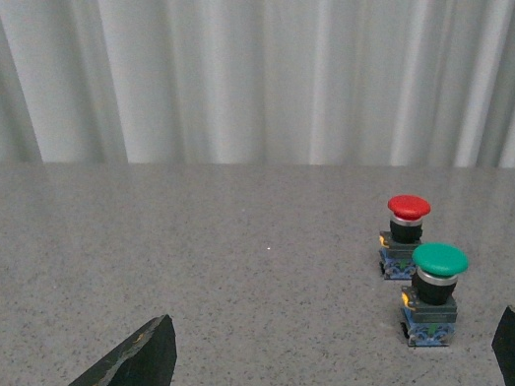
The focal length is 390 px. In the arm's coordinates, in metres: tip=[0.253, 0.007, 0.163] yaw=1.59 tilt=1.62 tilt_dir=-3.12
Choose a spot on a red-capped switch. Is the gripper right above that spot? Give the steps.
Red-capped switch: at (408, 207)
Going straight down, the gripper lands: below the picture
Offset right in the picture ≈ 0.095 m
Offset up in the picture ≈ 0.243 m
Picture right, in the arm's axes = (cos(yaw), sin(yaw)) = (cos(1.59), sin(1.59)) = (-0.019, 1.000)
Picture up, in the arm's axes = (-sin(yaw), cos(yaw)) = (-1.000, -0.019)
Move = offset right × picture right + offset up × picture up = 0.095 × (-0.019, 1.000) + 0.243 × (-1.000, -0.019) = (-0.245, 0.090) m
New position = tip + move = (0.253, 0.007) + (-0.245, 0.090) = (0.008, 0.097) m
Distance to move = √((-0.245)² + 0.090²) = 0.261 m
Lined up (within 0.02 m)? 0.261 ≥ 0.02, so no
